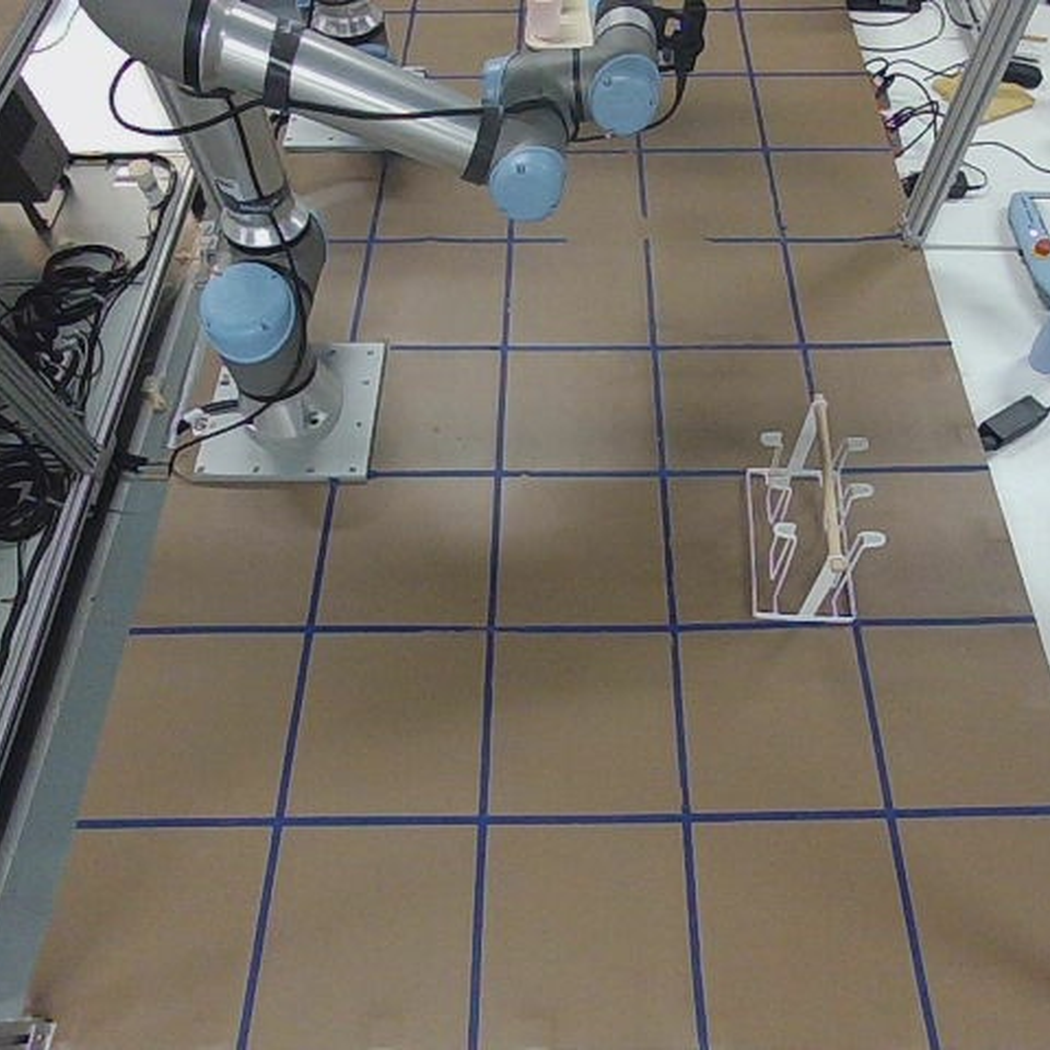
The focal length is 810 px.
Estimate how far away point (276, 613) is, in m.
1.073
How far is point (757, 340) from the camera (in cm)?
130.5
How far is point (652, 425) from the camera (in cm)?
122.2
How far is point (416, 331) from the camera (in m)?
1.315
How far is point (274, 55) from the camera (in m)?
0.732
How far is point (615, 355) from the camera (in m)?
1.293
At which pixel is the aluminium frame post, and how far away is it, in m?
(994, 49), 1.107 m
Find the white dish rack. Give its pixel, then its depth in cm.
(808, 554), 110.7 cm
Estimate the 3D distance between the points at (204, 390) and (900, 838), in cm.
115.0
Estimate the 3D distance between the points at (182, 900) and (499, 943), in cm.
36.1
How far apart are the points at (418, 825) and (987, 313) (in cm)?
126.4
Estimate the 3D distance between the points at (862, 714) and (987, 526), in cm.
34.5
